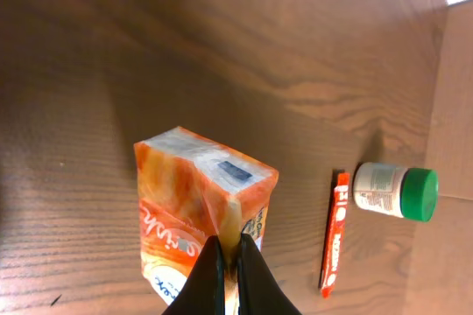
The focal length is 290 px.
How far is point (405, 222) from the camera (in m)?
0.558
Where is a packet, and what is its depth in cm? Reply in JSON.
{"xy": [205, 184], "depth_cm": 9.4}
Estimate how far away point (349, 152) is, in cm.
37.8
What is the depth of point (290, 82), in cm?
28.3
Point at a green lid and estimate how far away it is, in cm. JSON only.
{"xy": [419, 191], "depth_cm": 33.0}
